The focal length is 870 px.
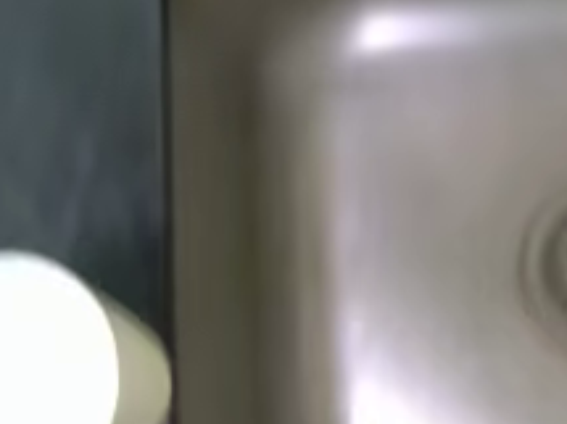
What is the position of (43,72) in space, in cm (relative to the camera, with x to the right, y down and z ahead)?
(-9.8, -5.7, 38.2)

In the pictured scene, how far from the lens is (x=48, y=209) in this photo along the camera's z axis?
369 millimetres

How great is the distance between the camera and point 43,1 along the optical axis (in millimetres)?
389

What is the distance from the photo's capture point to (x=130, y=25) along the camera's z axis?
1.240 ft

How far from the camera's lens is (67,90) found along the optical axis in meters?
0.378

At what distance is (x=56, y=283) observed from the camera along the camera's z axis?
273 mm

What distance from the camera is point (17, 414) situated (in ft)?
0.868

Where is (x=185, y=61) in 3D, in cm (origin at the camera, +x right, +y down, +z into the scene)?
(-3.9, -6.2, 37.5)

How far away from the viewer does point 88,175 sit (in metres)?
0.368

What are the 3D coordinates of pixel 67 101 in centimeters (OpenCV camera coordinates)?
(-8.8, -4.5, 37.7)

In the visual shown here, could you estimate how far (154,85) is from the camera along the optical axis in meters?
0.369

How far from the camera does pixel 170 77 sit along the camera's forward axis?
0.373 metres
